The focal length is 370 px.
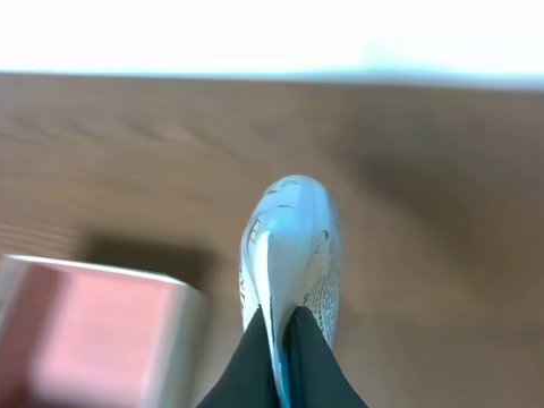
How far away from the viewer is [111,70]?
62.0 centimetres

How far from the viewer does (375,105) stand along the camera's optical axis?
53.3 centimetres

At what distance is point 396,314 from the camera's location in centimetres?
42.3

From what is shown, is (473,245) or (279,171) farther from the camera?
(279,171)

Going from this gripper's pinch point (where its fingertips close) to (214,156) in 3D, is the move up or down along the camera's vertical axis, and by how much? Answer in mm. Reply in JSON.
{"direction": "up", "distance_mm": 102}

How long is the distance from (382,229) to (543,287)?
0.19 meters

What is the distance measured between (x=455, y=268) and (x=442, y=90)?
264 mm

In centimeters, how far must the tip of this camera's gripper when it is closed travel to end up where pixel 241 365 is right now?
2.7

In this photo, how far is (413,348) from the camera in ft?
1.34

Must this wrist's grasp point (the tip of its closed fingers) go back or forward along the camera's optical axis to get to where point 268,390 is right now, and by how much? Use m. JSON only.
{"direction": "back", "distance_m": 0.033}

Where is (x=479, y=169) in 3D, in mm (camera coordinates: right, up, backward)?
(276, 46, -478)

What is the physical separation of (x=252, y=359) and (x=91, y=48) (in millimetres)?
643

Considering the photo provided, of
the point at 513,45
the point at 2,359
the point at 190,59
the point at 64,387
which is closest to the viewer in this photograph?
the point at 2,359

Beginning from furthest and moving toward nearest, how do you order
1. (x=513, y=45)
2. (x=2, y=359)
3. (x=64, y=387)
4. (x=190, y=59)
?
(x=190, y=59) → (x=513, y=45) → (x=64, y=387) → (x=2, y=359)

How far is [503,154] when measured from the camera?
18.96 inches

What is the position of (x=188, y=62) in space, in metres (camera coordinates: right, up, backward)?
(-0.133, 0.225, -0.588)

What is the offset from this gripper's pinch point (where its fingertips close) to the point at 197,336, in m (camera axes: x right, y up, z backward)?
(-0.091, -0.123, -0.347)

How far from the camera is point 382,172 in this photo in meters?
0.49

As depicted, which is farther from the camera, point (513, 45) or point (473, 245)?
point (513, 45)

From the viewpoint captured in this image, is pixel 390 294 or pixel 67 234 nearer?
pixel 390 294

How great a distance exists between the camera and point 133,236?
501mm

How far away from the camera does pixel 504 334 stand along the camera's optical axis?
40.1cm

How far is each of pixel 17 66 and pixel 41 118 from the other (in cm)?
12.8

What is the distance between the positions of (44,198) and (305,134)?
0.39 m

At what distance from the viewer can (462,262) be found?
0.44 meters

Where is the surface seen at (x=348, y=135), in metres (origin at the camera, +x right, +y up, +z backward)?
(0.109, 0.097, -0.519)

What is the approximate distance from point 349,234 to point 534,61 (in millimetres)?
365
